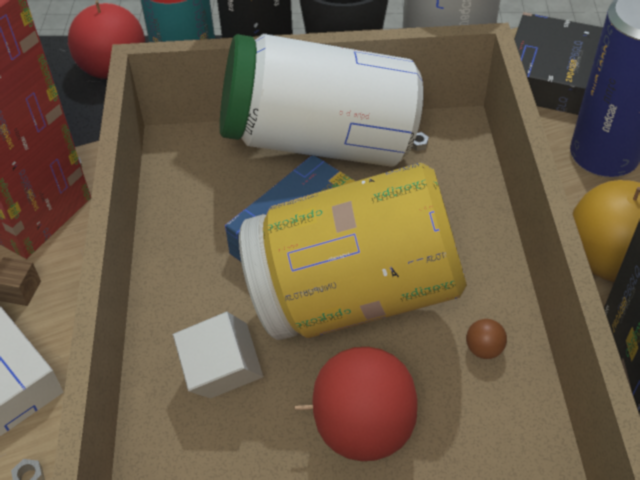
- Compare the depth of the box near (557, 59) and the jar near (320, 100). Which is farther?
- Probably the box.
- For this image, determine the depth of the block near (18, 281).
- Close to 22.9 inches.
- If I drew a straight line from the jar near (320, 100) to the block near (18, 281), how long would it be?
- Estimated: 9.3 inches.
